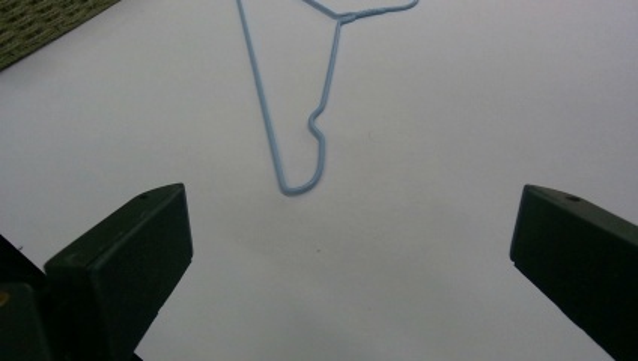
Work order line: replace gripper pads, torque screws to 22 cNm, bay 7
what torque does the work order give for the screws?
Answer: The screws should be torqued to 22 cNm.
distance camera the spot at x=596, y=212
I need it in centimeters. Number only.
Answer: 7.3
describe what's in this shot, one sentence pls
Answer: A blue wire hanger lies on a white surface between two dark gripper fingers, with a woven olive-green item in the top left corner.
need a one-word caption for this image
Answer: Hanger
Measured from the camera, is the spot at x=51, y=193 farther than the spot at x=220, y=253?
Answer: Yes.
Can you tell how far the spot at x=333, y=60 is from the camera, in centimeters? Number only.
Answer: 32.1
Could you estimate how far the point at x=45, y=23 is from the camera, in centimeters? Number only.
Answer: 36.8
